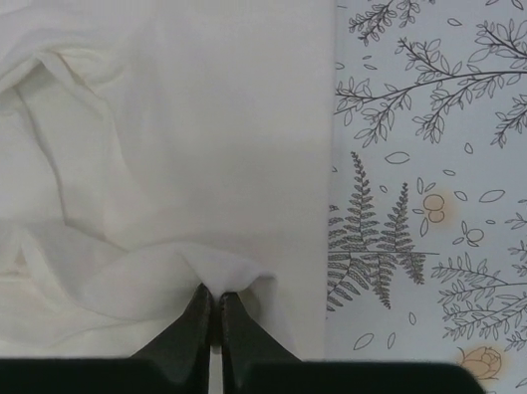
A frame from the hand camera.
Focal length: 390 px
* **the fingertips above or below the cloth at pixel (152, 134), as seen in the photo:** below
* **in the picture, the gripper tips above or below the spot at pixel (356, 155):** below
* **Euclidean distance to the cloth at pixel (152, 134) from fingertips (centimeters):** 8.7
